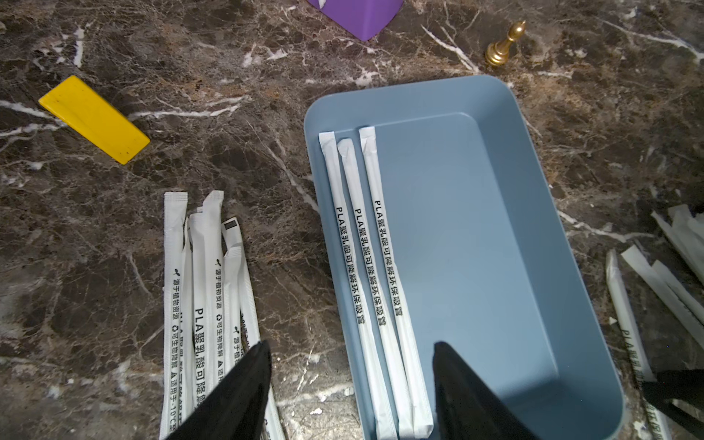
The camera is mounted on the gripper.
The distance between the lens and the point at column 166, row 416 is 166 mm.
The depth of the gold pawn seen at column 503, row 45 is 256 mm.
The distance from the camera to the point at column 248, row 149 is 222 mm.
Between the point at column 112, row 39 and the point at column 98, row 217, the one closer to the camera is the point at column 98, row 217.
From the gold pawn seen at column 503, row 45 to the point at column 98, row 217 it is 403 mm.
